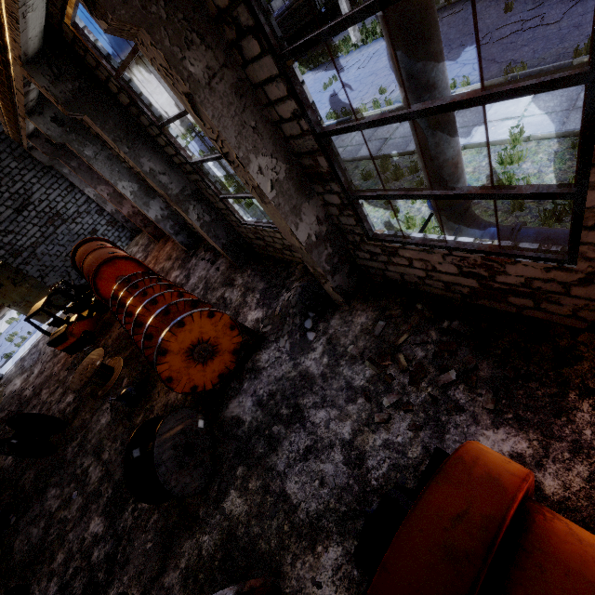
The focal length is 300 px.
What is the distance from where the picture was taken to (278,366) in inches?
264

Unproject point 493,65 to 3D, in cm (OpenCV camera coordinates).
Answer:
(655, -777, 996)

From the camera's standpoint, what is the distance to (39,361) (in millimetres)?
15820

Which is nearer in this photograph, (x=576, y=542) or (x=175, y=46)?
(x=576, y=542)

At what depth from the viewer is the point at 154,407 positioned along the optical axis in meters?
8.13

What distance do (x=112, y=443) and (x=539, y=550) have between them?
9487 mm

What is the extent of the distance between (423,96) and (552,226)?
394 centimetres

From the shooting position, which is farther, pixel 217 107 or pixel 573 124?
pixel 573 124

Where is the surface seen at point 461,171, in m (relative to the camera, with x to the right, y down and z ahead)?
(2.57, -1.97, 4.65)

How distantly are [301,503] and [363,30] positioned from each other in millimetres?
27685

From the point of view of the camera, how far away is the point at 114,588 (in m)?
5.66

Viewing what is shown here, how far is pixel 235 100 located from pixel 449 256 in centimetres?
372

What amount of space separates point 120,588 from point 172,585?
4.54 feet

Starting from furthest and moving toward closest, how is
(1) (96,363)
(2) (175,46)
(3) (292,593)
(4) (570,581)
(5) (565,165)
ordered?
(1) (96,363) → (5) (565,165) → (3) (292,593) → (2) (175,46) → (4) (570,581)

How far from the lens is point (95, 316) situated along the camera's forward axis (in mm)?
13594

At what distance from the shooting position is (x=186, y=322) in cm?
609

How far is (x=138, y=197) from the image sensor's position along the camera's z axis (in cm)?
1119

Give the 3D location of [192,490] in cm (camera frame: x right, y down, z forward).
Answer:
(-191, 352, 543)

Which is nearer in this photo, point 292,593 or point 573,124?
point 292,593

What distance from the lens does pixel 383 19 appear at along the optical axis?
3402 millimetres

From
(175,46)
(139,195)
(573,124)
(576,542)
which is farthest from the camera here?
(139,195)

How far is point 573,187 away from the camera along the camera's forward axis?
2.81 m

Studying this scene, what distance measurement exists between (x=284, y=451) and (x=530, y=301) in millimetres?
4688
